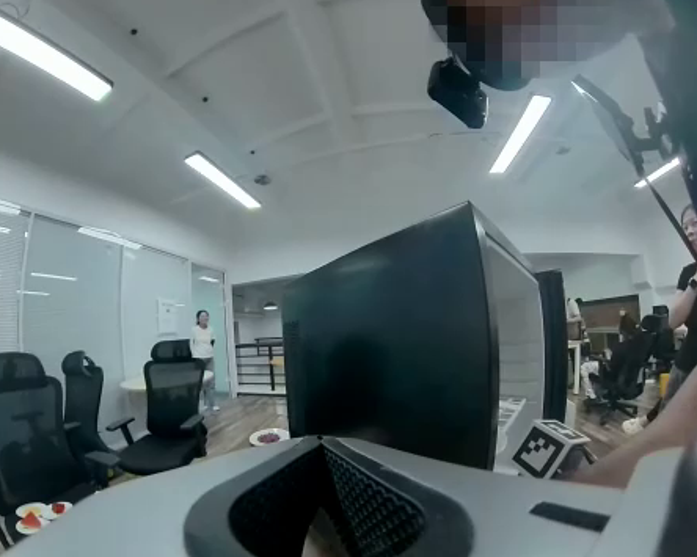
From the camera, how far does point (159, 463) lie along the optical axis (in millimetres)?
819

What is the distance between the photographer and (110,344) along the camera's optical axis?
1.73 metres

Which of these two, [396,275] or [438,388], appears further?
[396,275]

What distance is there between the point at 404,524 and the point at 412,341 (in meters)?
0.17

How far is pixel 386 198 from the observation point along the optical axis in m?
3.76

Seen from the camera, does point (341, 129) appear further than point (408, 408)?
Yes

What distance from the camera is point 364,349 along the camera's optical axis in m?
0.25

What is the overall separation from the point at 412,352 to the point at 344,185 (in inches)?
160.08

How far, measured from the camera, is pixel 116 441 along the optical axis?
4.721 feet

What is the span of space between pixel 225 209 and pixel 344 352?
4195mm

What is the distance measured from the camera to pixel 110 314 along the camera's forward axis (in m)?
1.82

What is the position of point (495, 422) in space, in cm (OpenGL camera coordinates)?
(12.1, -10.8, -15.4)

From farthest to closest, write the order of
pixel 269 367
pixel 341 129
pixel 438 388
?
pixel 269 367 > pixel 341 129 > pixel 438 388

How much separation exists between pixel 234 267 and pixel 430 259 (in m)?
4.38

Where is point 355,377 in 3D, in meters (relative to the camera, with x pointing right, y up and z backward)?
(0.010, -0.113, -0.258)

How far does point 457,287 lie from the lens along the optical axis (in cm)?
18.5

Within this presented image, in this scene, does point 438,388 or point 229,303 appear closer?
point 438,388

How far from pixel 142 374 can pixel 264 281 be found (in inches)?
95.32

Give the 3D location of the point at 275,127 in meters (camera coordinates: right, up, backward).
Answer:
(-0.876, 1.978, -2.815)

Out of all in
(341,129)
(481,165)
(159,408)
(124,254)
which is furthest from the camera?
(481,165)

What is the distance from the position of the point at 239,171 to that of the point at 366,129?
6.081ft

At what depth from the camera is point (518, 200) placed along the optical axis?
11.391 ft

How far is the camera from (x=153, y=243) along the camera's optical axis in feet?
8.50
